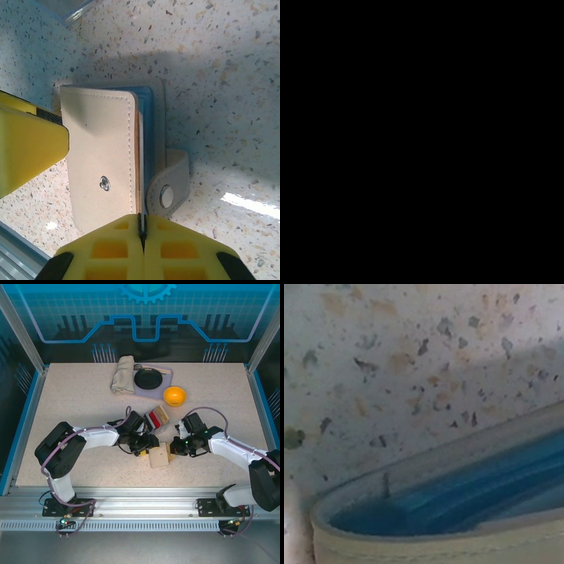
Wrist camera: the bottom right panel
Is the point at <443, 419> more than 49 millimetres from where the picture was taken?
yes
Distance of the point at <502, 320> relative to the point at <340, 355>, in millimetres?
Straight line: 31 millimetres.
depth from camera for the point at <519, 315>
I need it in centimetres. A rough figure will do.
I'd say 10 centimetres.
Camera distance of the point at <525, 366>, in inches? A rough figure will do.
The point at <525, 366> sits about 4 inches away.
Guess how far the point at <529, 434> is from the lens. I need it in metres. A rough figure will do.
It's roughly 0.11 metres from the lens.
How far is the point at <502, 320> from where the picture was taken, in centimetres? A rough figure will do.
It's about 10 centimetres away.
